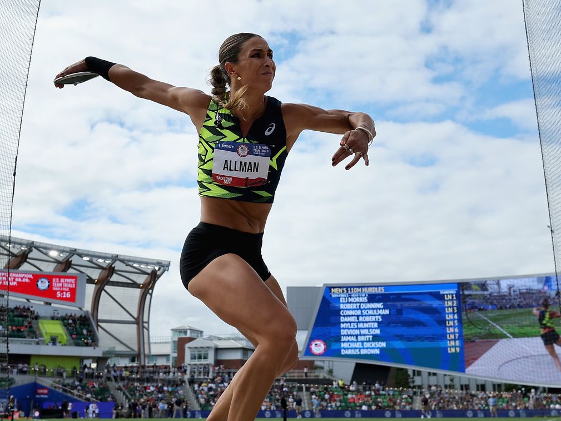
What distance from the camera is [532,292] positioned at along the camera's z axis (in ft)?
123

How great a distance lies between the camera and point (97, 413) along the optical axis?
33.2 metres

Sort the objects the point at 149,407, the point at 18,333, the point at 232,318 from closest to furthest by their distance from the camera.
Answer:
the point at 232,318 < the point at 149,407 < the point at 18,333

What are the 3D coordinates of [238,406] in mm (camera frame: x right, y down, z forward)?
(-199, 928, 3208)

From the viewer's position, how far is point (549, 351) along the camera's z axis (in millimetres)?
36916

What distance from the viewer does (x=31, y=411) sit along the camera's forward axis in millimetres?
33145

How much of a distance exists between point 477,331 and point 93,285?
2763cm

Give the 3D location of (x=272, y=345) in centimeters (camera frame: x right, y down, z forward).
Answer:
(-4, 62, 313)

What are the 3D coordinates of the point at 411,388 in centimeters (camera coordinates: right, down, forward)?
(784, 1061, 4030)

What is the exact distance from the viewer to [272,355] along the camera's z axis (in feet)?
10.3

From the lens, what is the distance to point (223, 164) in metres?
3.42

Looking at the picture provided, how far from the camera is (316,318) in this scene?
37238 mm

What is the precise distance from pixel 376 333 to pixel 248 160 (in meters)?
34.4

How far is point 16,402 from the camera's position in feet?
111

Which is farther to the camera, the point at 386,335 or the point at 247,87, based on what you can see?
the point at 386,335

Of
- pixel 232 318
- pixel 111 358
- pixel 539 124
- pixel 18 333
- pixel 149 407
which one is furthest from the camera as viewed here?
pixel 111 358

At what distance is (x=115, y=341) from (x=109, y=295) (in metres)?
5.11

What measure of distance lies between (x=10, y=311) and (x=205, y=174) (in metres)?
40.0

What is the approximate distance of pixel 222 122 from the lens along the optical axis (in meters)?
3.52

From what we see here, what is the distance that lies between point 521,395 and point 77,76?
36977mm

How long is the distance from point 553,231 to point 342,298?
2652 cm

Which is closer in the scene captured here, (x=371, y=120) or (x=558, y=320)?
(x=371, y=120)

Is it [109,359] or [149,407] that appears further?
[109,359]
